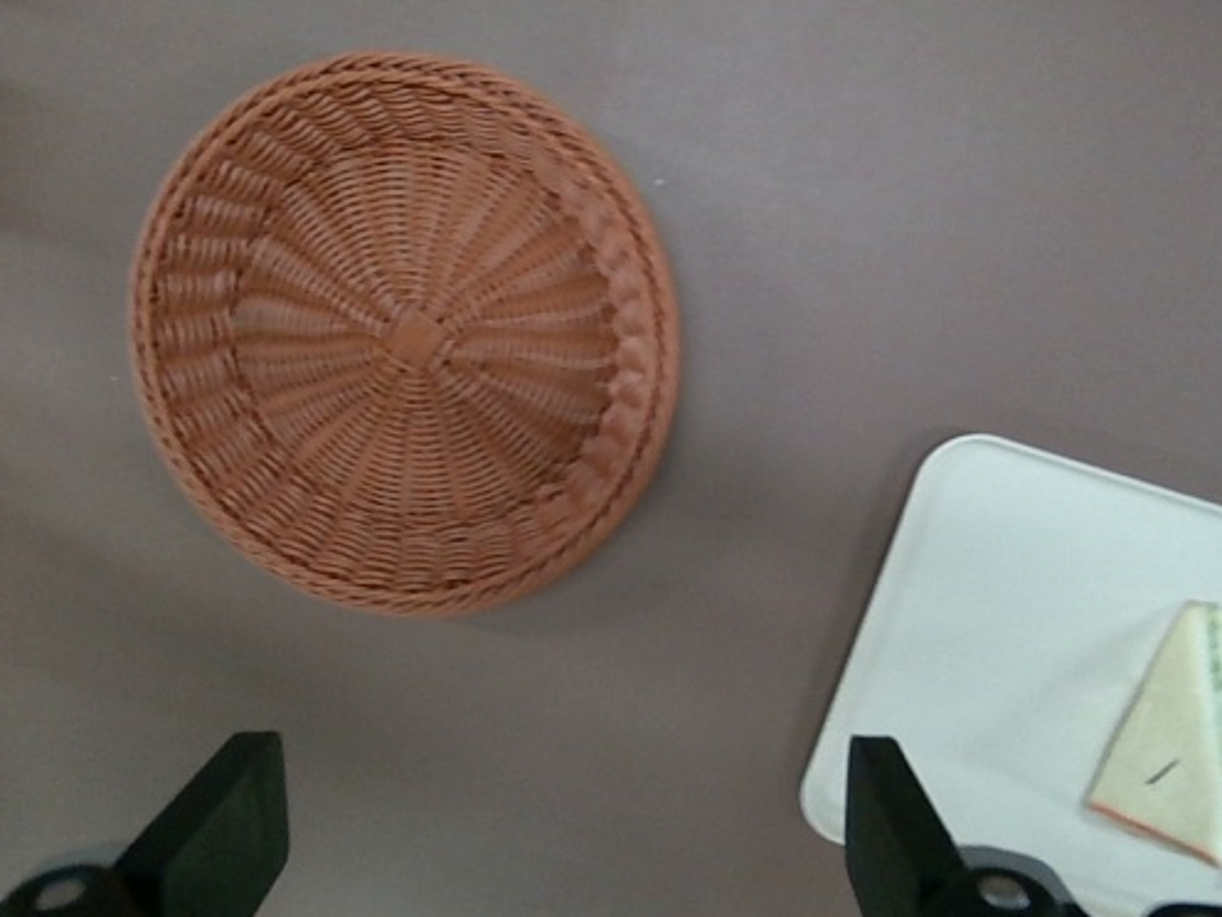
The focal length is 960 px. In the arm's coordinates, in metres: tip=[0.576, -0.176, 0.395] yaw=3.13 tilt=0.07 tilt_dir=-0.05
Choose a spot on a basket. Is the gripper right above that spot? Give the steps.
Basket: pixel (407, 341)
Going straight down, the gripper lands at: (662, 435)
Error right in the picture ~ -0.147 m
Error up in the picture ~ 0.046 m
Picture right, in the arm's axes = (cos(yaw), sin(yaw)) = (cos(3.13), sin(3.13)) = (-1.000, 0.012)
Picture up, in the arm's axes = (-sin(yaw), cos(yaw)) = (-0.012, -1.000)
Move = error right * picture right + error up * picture up = -0.147 * (-1.000, 0.012) + 0.046 * (-0.012, -1.000) = (0.146, -0.048) m
Goal = tip + move = (0.576, -0.176) + (0.146, -0.048) = (0.722, -0.224) m
Distance to move = sqrt(0.146**2 + (-0.048)**2) = 0.154 m
Lined up (within 0.02 m)? 0.154 >= 0.02, so no
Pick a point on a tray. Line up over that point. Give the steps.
Tray: pixel (1008, 578)
Going straight down, the gripper lands at: (662, 435)
Error right in the picture ~ 0.197 m
Error up in the picture ~ -0.093 m
Picture right, in the arm's axes = (cos(yaw), sin(yaw)) = (cos(3.13), sin(3.13)) = (-1.000, 0.012)
Picture up, in the arm's axes = (-sin(yaw), cos(yaw)) = (-0.012, -1.000)
Move = error right * picture right + error up * picture up = 0.197 * (-1.000, 0.012) + (-0.093) * (-0.012, -1.000) = (-0.196, 0.095) m
Goal = tip + move = (0.576, -0.176) + (-0.196, 0.095) = (0.380, -0.081) m
Distance to move = sqrt((-0.196)**2 + 0.095**2) = 0.218 m
Lined up already (within 0.02 m)? 0.218 >= 0.02, so no
